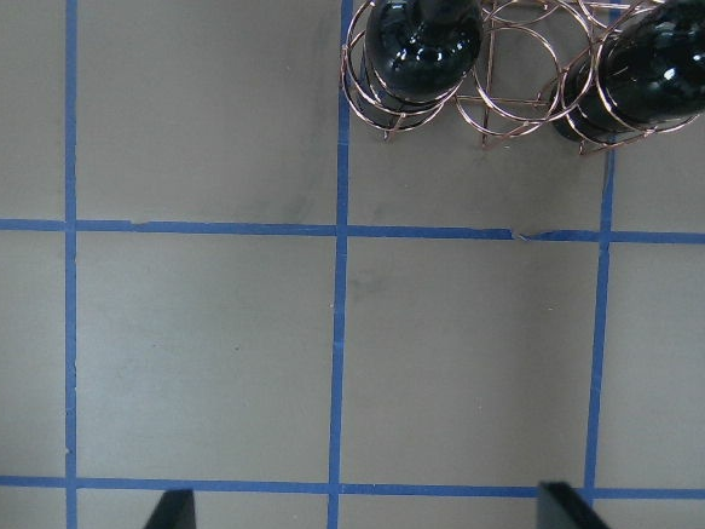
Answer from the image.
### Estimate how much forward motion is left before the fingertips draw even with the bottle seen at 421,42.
17.2 centimetres

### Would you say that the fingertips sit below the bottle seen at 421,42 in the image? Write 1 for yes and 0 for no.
1

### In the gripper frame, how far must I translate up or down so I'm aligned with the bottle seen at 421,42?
up: 18.3 centimetres

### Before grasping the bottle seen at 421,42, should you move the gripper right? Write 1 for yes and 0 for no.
1

